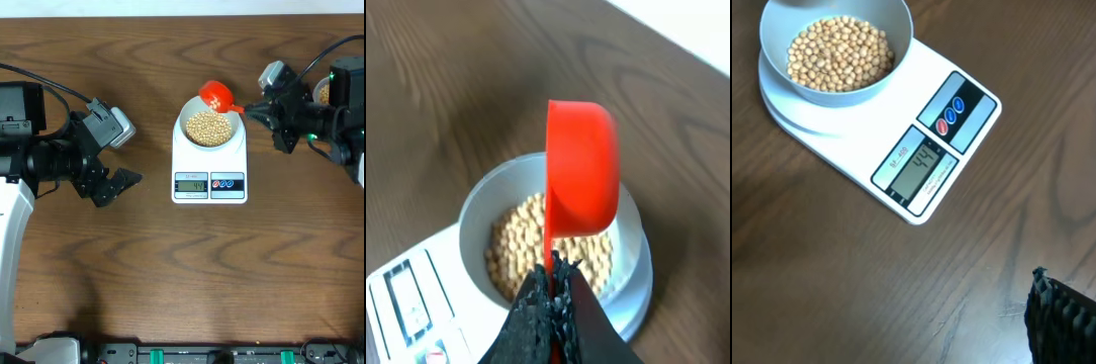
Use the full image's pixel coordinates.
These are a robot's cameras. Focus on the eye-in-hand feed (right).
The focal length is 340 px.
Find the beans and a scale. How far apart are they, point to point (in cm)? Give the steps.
Beans: at (840, 52), depth ≈ 29.9 cm
Scale: at (848, 145), depth ≈ 30.3 cm
Gap across the image ≈ 8.2 cm
Depth gap = 30.3 − 29.9 = 0.4 cm
Total distance = √(gap across the image² + depth gap²) = √(8.2² + 0.4²) = 8.2 cm
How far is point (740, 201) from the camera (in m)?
0.31
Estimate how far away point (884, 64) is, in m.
0.29
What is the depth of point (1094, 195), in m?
0.33
